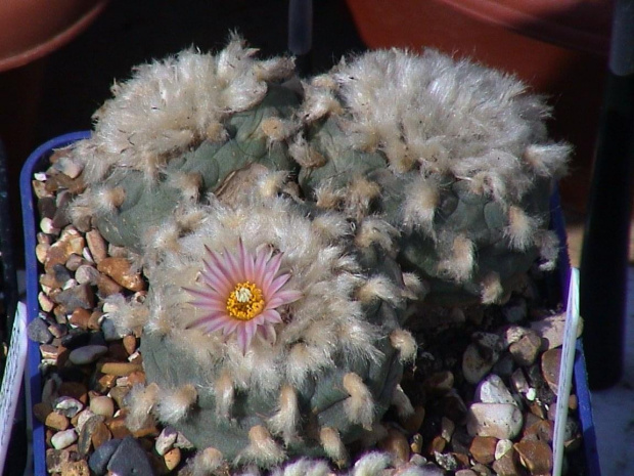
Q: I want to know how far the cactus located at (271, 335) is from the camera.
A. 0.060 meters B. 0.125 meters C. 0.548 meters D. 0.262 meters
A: D
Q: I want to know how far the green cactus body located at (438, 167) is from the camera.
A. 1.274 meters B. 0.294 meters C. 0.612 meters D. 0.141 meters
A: B
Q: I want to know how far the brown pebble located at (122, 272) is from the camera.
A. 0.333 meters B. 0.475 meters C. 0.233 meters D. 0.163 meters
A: A
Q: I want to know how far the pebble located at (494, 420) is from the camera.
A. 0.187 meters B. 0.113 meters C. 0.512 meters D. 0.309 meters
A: D
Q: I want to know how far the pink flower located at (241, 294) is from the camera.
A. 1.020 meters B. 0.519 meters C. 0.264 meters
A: C
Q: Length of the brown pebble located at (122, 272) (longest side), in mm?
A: 12 millimeters
